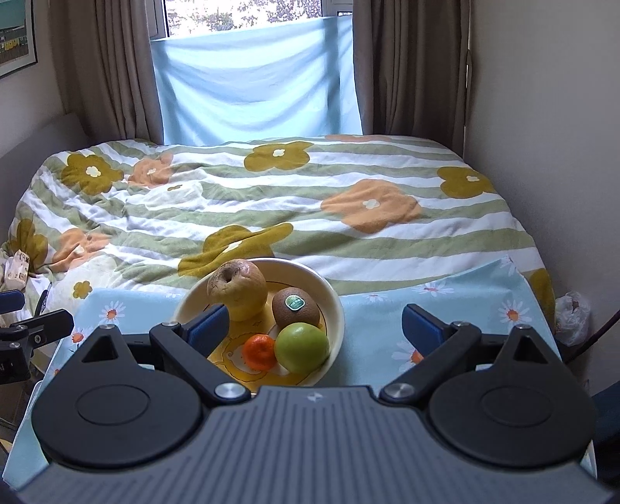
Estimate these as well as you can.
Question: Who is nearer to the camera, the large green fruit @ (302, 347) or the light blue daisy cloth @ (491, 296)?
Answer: the large green fruit

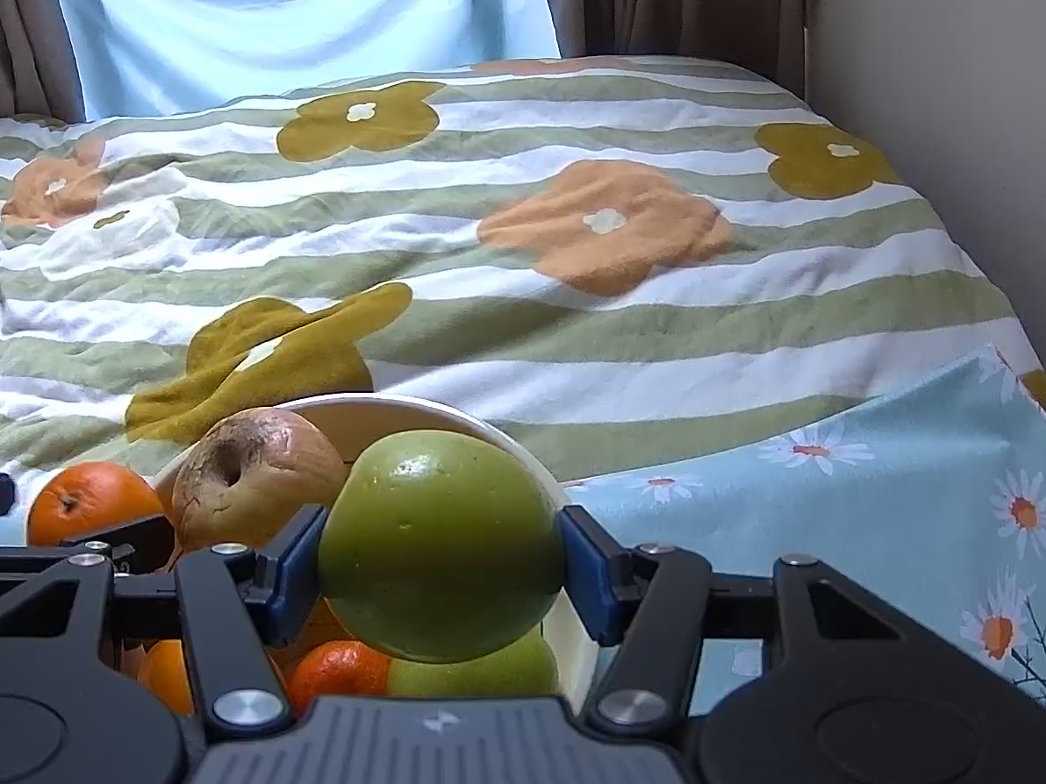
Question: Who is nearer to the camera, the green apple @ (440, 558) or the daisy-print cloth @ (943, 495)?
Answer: the green apple

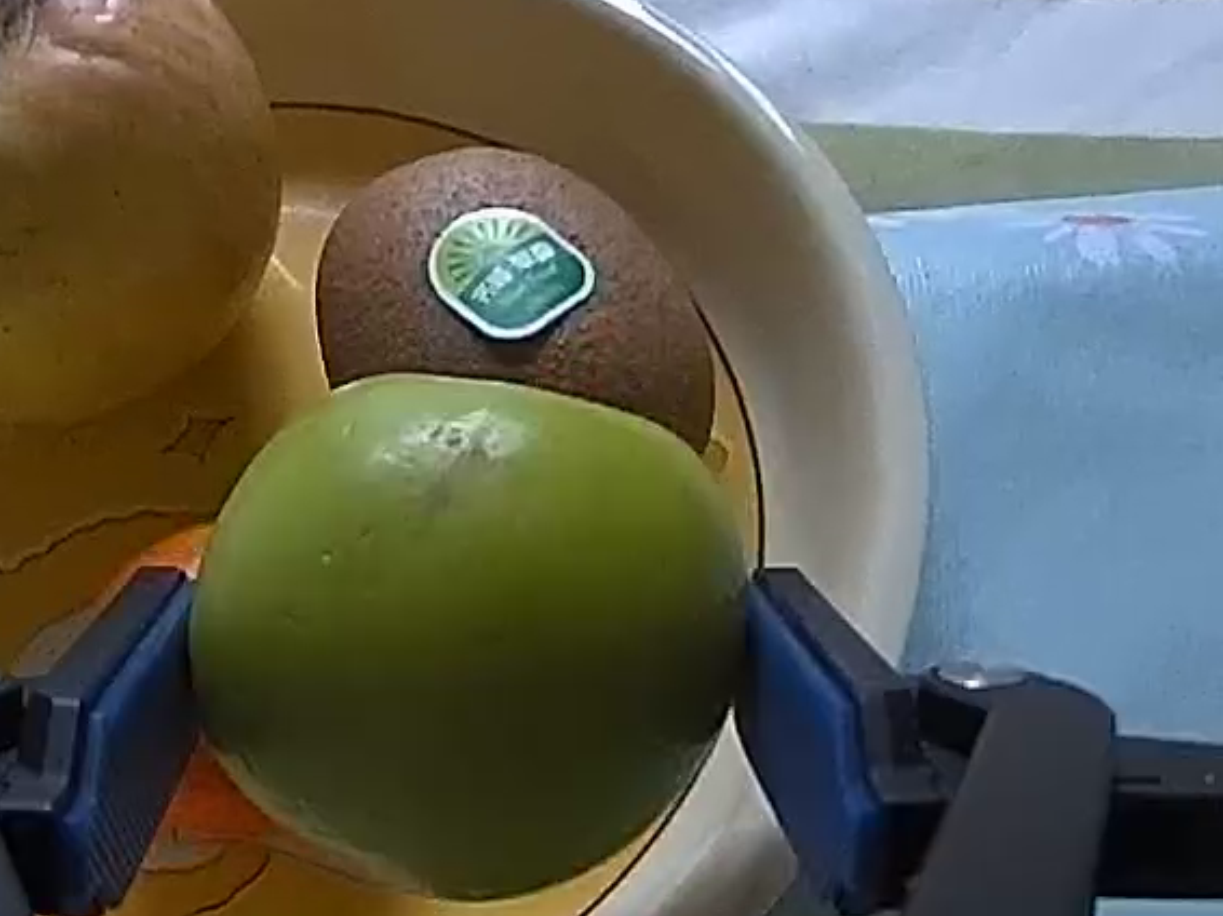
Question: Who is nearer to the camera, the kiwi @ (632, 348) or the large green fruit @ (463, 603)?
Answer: the large green fruit

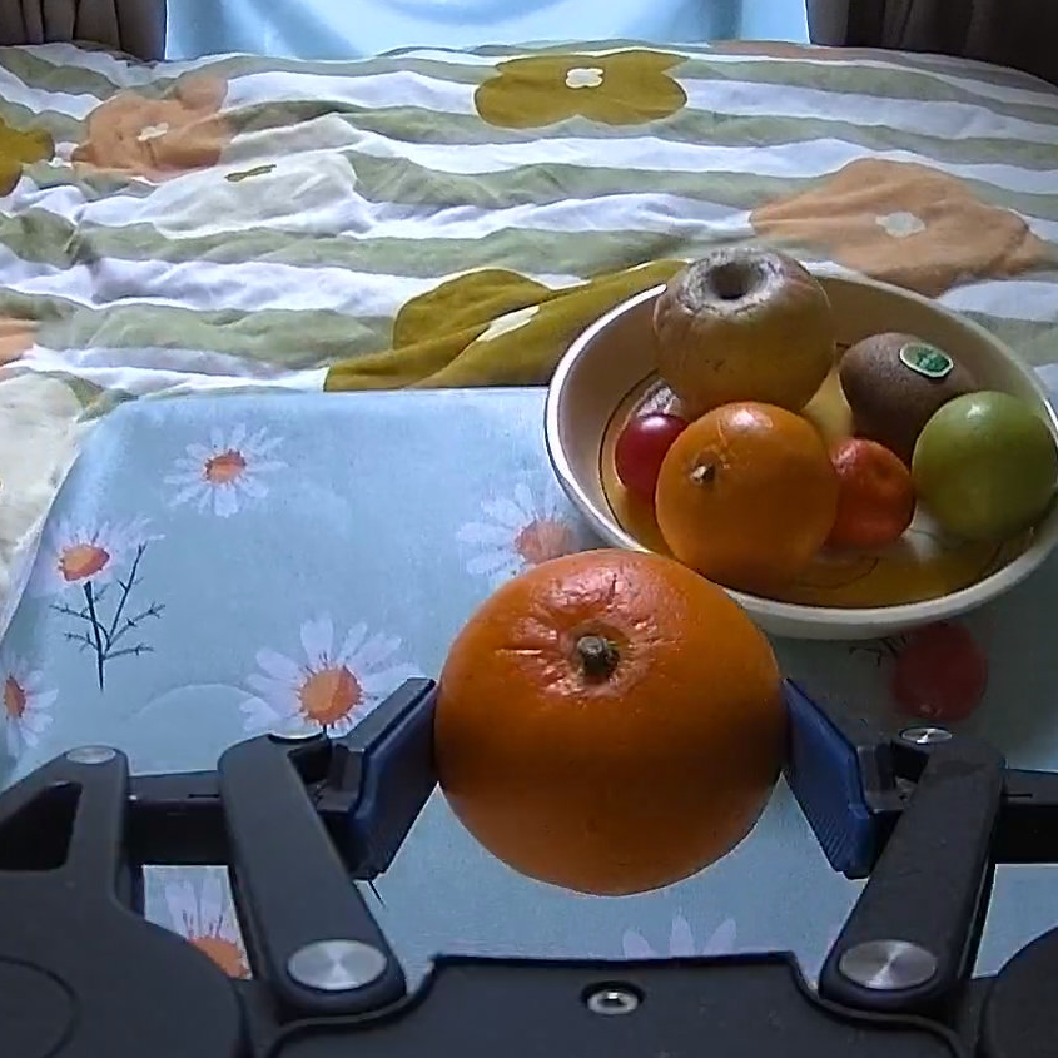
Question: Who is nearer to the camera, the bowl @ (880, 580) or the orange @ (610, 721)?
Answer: the orange

